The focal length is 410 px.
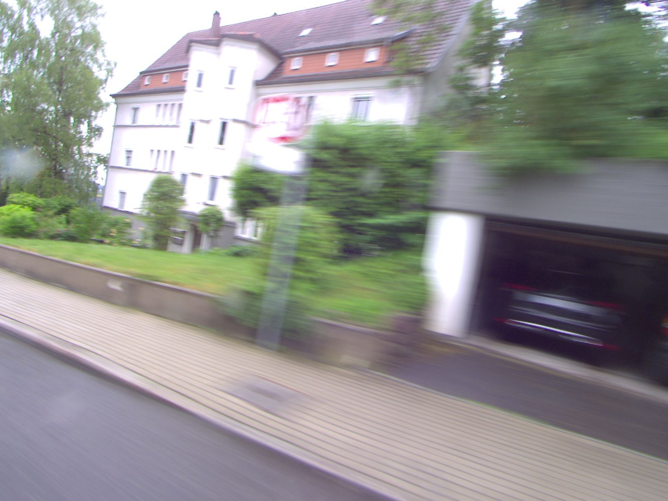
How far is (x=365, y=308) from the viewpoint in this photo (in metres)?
5.49

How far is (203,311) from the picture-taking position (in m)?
6.30

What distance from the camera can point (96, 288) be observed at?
25.1 feet

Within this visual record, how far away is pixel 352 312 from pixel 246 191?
273 inches

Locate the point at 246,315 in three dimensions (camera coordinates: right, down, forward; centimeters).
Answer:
(-125, 89, 582)

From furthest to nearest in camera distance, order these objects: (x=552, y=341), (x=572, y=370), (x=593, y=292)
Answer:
(x=552, y=341) > (x=593, y=292) > (x=572, y=370)

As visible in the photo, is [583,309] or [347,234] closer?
[583,309]

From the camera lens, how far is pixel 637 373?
662 centimetres

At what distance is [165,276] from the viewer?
724 cm

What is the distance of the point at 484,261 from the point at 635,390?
3.18 m

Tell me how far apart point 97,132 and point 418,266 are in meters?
35.2

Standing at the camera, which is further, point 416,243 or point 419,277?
point 416,243

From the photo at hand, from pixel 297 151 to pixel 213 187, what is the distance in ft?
65.8

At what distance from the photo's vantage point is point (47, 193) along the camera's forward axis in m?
28.0

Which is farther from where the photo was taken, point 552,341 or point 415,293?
point 552,341

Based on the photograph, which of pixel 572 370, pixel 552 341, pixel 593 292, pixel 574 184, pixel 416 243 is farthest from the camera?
pixel 552 341

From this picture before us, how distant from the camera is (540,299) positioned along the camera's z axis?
6.75 m

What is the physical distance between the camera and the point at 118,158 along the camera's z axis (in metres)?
30.2

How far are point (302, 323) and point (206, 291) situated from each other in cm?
203

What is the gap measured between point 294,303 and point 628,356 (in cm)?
722

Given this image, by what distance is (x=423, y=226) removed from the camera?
7.75 m

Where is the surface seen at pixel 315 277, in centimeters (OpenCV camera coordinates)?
(-28, 41, 641)

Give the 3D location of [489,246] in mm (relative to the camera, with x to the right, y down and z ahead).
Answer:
(3034, -72, 8146)
